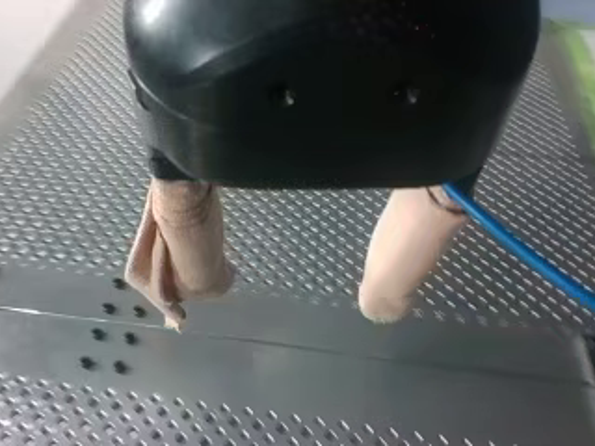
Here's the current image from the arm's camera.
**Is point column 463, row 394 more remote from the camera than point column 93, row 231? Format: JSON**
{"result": false}

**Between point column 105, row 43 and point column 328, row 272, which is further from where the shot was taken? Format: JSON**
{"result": "point column 105, row 43"}

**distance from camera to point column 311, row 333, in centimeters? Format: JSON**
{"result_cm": 53.7}

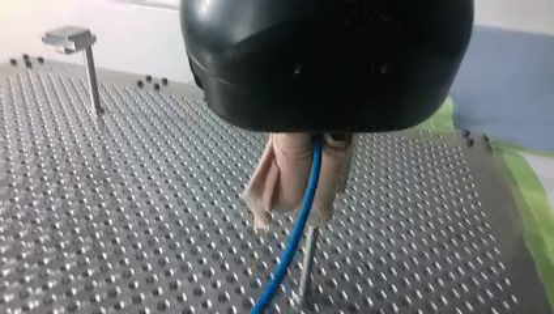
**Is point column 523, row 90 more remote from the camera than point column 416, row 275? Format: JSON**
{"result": true}

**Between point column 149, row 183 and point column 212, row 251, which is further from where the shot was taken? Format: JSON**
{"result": "point column 149, row 183"}

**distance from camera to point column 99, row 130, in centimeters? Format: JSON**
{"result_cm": 51.6}

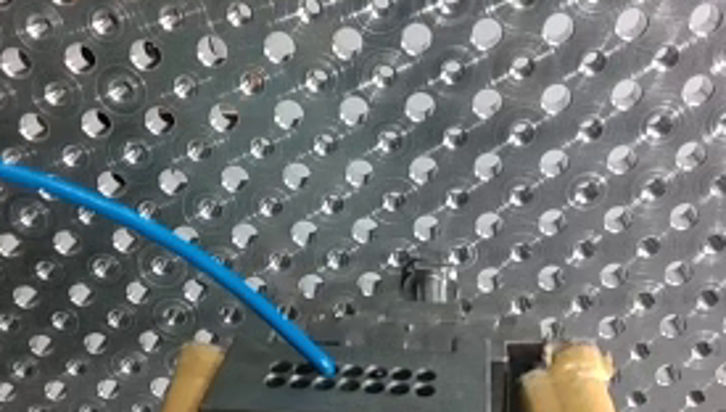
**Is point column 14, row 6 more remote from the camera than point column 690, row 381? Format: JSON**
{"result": false}

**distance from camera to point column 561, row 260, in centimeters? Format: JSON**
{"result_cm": 25.9}

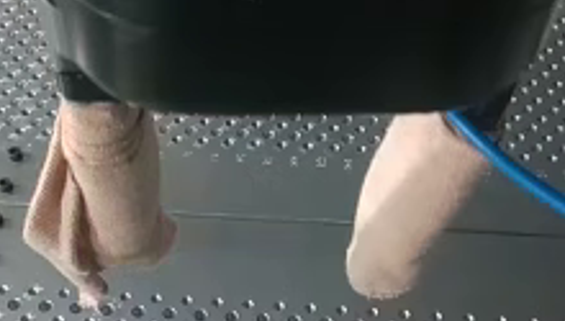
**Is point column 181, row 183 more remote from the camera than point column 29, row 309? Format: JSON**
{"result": true}

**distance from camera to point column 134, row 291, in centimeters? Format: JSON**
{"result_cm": 50.6}

